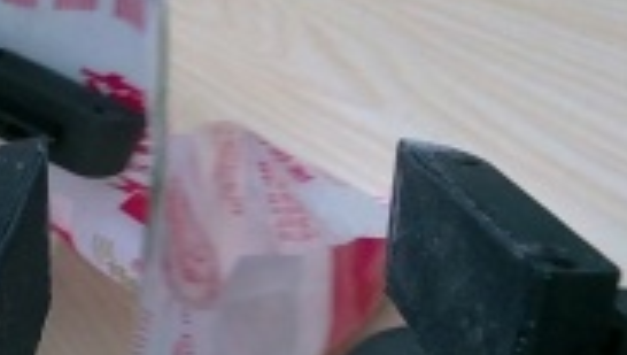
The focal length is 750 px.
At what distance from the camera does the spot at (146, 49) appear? 16.0 cm
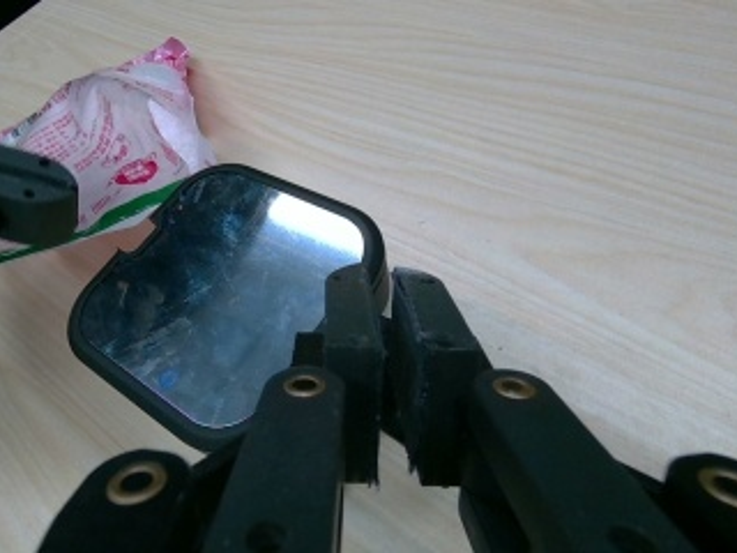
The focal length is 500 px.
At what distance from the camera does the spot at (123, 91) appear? 23.0 cm
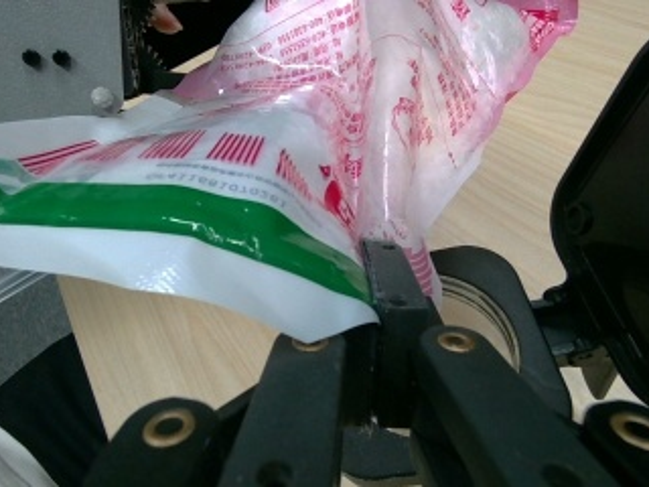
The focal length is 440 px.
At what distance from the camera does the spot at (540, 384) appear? 12.7 cm
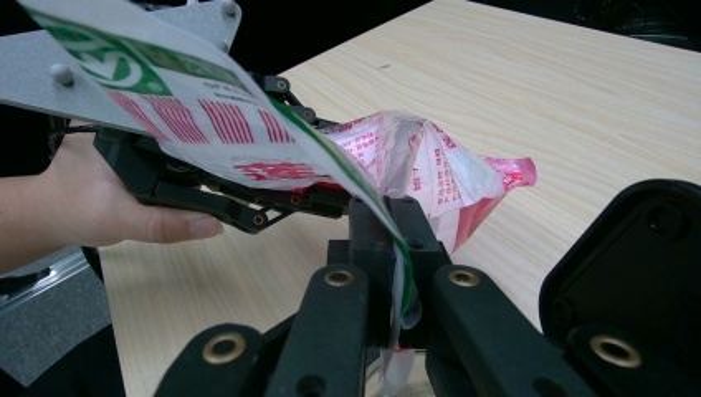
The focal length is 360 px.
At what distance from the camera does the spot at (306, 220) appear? 31.1 cm
